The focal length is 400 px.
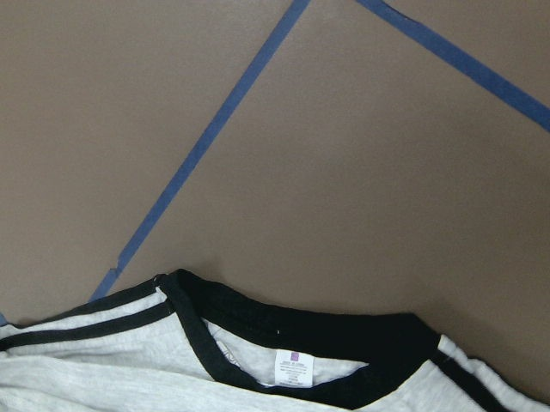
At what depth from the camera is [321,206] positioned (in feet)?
0.841

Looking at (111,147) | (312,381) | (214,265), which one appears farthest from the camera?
(111,147)

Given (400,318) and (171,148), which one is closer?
(400,318)

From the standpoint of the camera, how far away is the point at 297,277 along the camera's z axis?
26.2 cm

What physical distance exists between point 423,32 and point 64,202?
29.9cm

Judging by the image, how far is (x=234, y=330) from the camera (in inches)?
10.92

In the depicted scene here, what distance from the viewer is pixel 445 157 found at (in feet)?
0.756

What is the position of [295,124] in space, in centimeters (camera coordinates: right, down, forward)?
(1.3, -5.3, 26.2)

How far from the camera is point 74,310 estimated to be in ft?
1.086

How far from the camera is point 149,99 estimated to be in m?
0.301

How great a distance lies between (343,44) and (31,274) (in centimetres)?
32.0

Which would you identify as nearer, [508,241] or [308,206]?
[508,241]

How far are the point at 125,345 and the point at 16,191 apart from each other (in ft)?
0.562

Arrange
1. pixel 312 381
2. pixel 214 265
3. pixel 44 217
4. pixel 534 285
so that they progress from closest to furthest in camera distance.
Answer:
pixel 534 285 → pixel 312 381 → pixel 214 265 → pixel 44 217

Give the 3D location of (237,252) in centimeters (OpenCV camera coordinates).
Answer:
(-2.7, 3.4, 27.7)

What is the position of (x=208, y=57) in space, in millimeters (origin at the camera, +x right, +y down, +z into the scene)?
(-48, -106, 284)

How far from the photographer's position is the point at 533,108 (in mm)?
215

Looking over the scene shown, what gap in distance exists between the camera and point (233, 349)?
27.8 cm

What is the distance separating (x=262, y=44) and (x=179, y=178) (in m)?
0.111

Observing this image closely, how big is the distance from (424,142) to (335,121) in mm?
56

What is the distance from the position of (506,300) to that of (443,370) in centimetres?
5.3

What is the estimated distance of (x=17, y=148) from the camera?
35.2 centimetres

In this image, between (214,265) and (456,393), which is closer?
(456,393)
